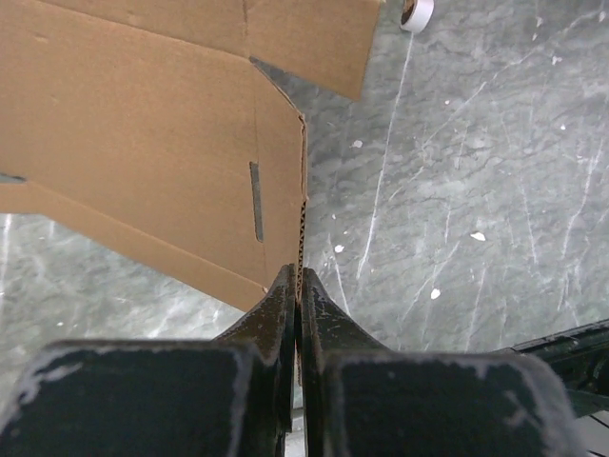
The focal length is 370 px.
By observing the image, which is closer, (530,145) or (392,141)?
(392,141)

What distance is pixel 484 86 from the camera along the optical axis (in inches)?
13.99

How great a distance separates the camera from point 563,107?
37.6 centimetres

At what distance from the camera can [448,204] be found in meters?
0.354

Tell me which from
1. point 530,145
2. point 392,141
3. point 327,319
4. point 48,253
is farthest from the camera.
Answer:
point 530,145

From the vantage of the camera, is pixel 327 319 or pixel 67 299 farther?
pixel 67 299

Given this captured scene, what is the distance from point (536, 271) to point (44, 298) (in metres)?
0.450

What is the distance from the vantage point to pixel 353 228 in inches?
13.19

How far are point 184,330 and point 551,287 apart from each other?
366 mm

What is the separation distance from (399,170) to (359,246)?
0.078 metres

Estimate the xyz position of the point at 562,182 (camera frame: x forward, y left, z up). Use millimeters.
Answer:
(380, -268, 50)

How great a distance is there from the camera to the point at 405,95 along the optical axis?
1.112ft

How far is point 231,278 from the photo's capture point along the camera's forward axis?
30.3 centimetres

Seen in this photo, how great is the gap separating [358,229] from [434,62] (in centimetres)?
17.1

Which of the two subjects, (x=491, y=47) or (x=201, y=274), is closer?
(x=201, y=274)

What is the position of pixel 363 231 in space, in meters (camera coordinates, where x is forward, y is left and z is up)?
(0.337, -0.055, -0.001)

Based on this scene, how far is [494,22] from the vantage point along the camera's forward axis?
354 millimetres

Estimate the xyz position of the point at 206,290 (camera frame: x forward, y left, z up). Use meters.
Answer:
(0.309, 0.081, -0.050)

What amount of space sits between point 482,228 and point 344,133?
0.166 metres

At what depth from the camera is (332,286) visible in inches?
13.16

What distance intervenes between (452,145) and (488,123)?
4.5 cm

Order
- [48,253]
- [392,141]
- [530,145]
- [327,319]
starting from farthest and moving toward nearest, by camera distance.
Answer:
[530,145], [392,141], [48,253], [327,319]

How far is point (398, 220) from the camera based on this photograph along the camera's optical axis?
34.4 centimetres
